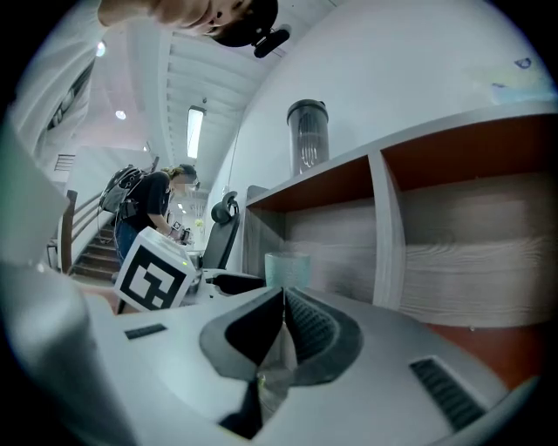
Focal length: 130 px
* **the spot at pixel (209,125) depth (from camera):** 164.9 cm
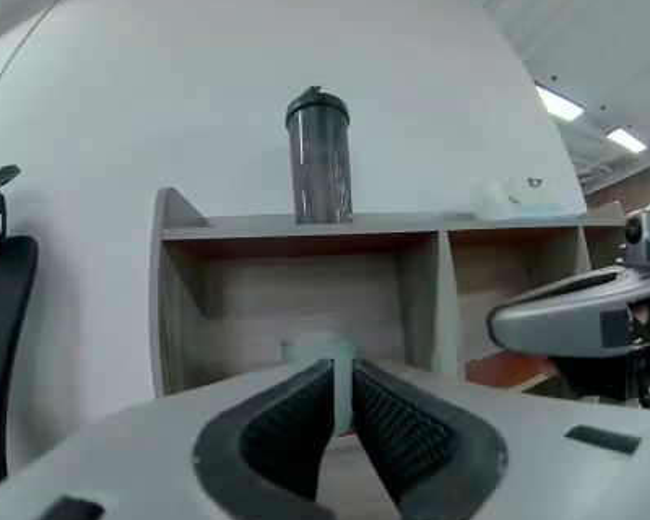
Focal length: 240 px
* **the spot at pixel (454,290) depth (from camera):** 24.8 cm
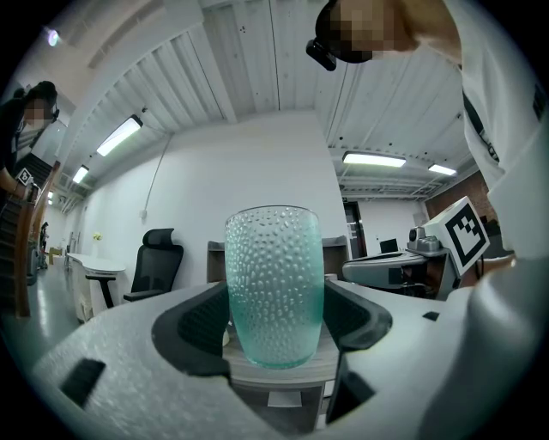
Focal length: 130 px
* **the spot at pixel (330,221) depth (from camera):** 90.7 cm
